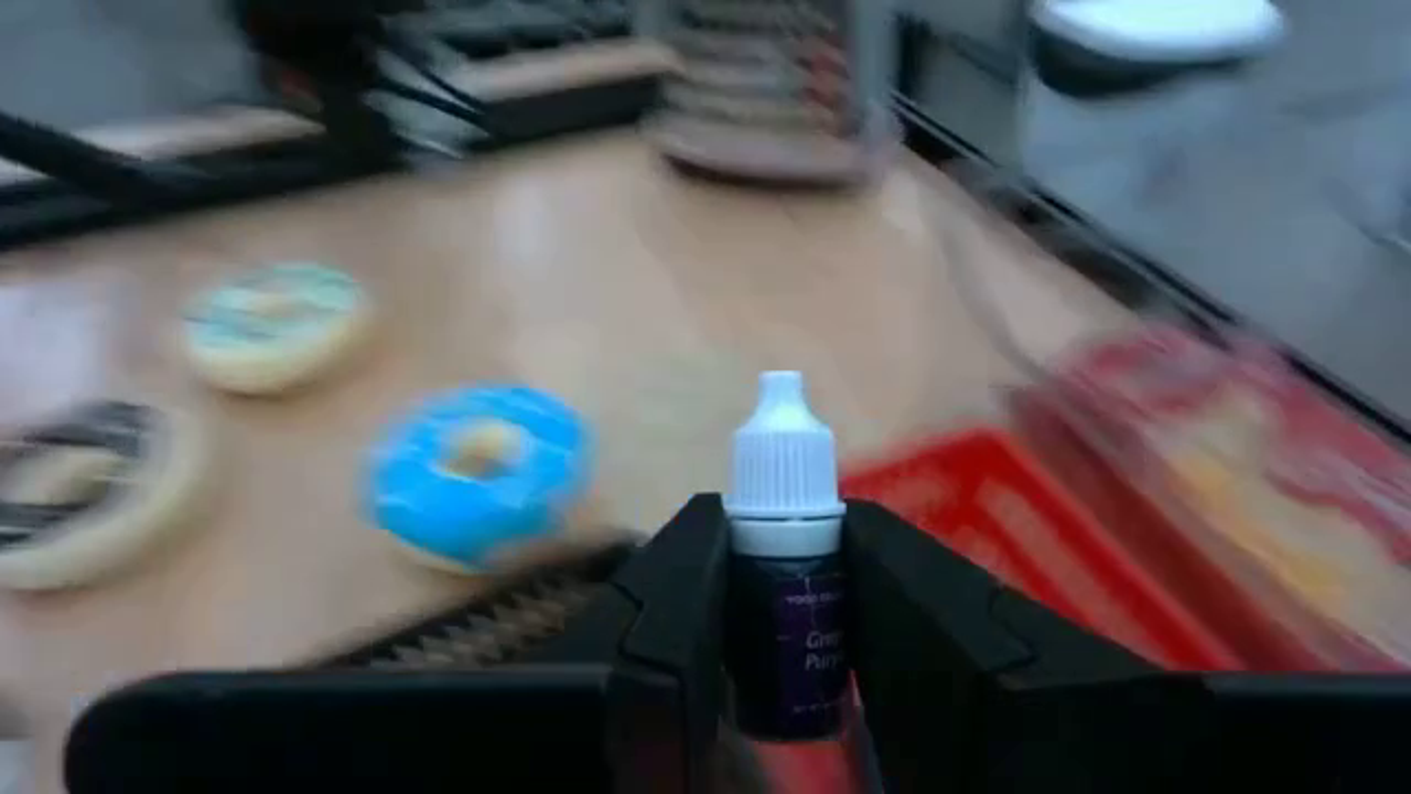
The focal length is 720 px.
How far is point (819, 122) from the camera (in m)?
0.436
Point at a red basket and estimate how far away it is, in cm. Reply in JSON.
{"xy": [966, 486], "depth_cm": 24.3}
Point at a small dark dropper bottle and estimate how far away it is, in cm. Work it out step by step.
Position in the image: (785, 660)
Opposite edges: (787, 371), (787, 739)
Size in the image = 739 - 371 = 368 px
Real size ≈ 5.0 cm
Distance = focal length × real size / size in the image = 720 × 5.0 / 368 = 9.8 cm
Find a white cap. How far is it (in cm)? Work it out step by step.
Position in the image: (785, 464)
Opposite edges: (735, 445), (834, 445)
Size in the image = 834 - 735 = 99 px
Real size ≈ 1.4 cm
Distance = focal length × real size / size in the image = 720 × 1.4 / 99 = 10.2 cm
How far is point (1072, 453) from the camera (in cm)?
26.9
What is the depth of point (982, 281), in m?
0.391
